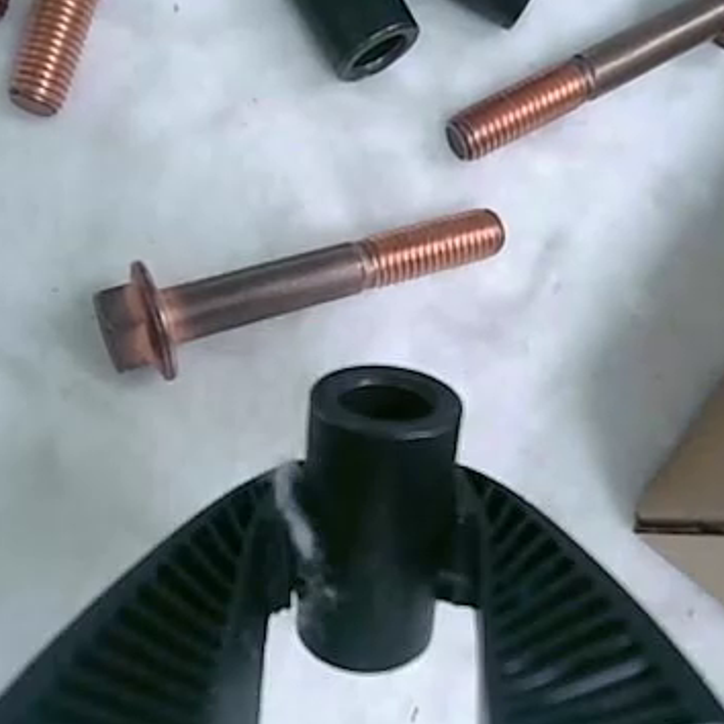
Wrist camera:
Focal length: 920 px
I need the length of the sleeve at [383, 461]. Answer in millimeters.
41 mm
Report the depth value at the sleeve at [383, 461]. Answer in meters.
0.110 m
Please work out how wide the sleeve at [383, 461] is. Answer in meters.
0.023 m
